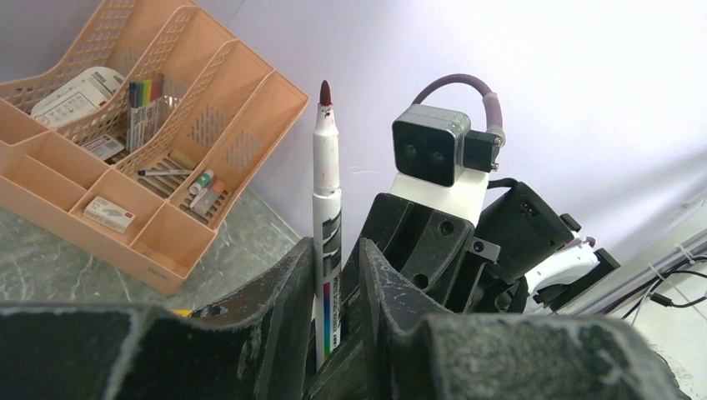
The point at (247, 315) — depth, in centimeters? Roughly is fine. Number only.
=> 7
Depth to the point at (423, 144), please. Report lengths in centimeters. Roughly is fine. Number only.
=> 21
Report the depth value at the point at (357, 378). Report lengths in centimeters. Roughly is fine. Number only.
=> 15
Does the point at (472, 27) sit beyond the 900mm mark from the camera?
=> no
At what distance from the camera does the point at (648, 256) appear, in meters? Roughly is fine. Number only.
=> 0.75
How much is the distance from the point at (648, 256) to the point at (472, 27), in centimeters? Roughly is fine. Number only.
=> 60
